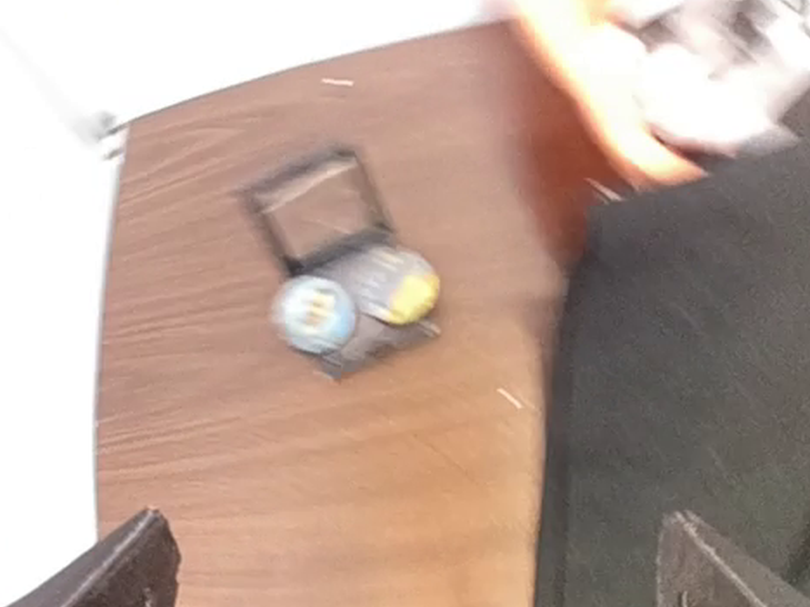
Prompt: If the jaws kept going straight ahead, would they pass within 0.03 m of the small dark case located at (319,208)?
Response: No

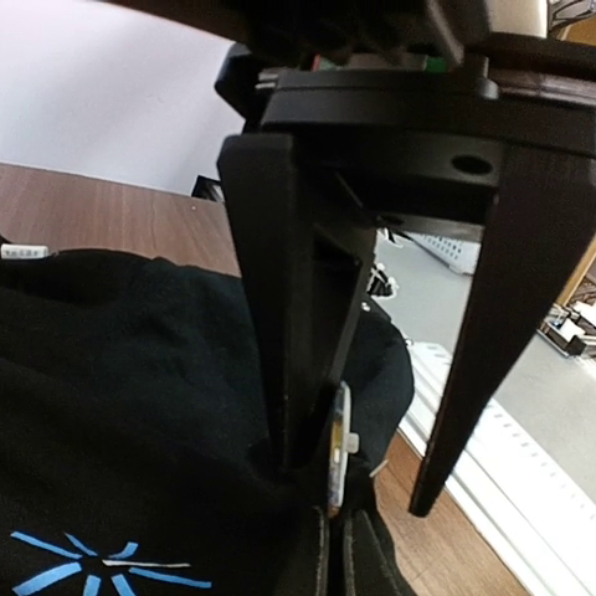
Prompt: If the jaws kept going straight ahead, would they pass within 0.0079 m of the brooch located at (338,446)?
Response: No

